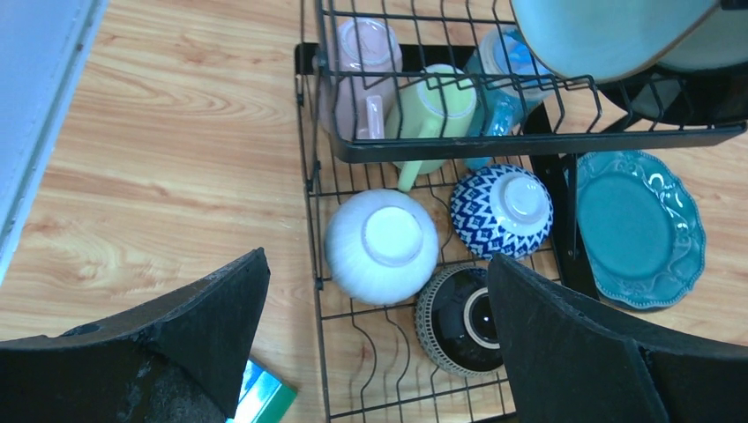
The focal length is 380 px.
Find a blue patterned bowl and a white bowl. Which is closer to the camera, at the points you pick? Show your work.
Blue patterned bowl: pixel (502, 207), depth ≈ 38.5 cm
White bowl: pixel (380, 237), depth ≈ 33.4 cm
Depths: 33.4 < 38.5
Closer: white bowl
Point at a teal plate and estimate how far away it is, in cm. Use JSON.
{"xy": [637, 211], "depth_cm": 48.6}
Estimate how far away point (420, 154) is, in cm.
19.0
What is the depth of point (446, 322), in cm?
34.8
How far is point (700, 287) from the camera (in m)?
0.50
